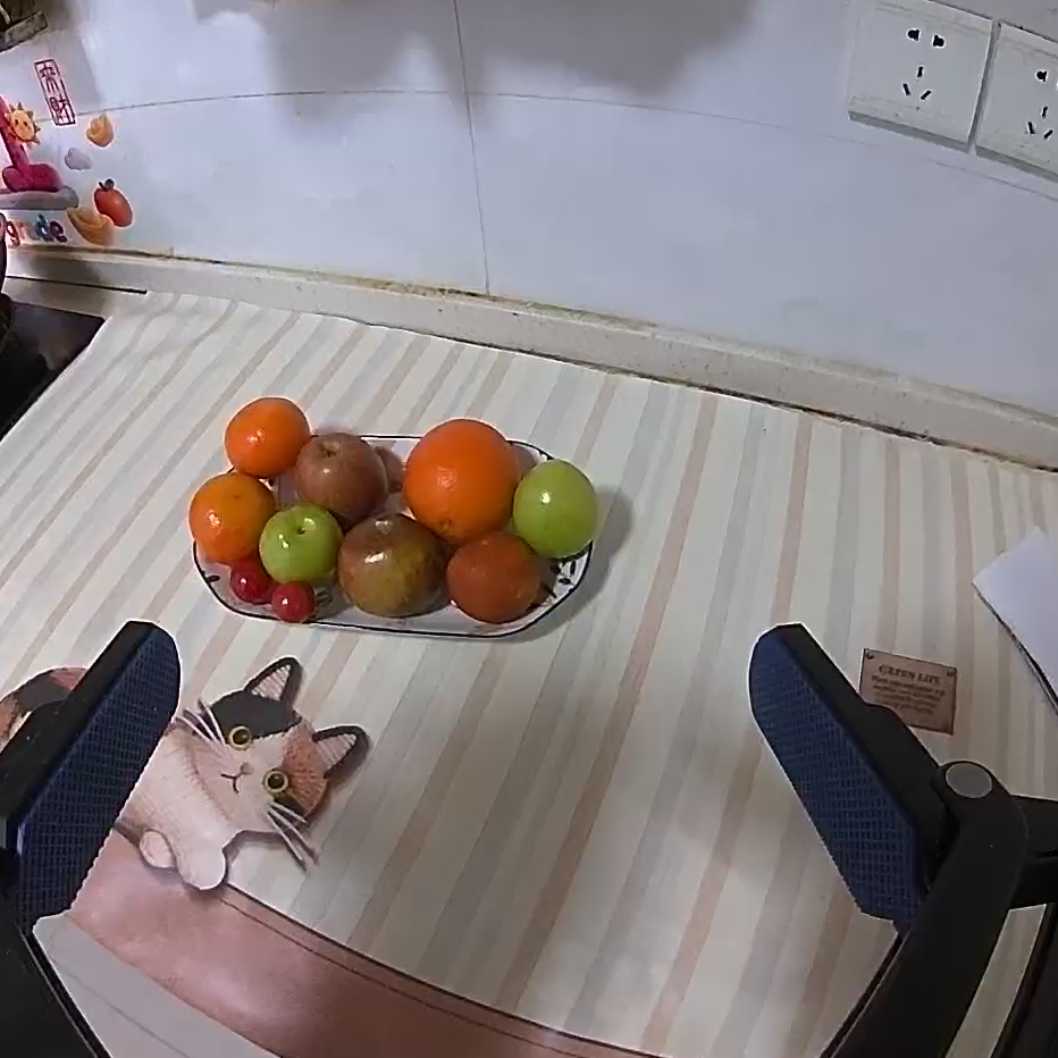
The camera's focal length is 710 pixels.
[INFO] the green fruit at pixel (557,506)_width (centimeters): 5.7
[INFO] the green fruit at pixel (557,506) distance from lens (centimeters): 41.1
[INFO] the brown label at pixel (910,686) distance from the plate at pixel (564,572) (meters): 0.245
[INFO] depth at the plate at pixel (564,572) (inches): 17.0
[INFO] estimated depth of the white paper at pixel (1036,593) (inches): 14.4
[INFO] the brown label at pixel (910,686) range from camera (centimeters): 36.0
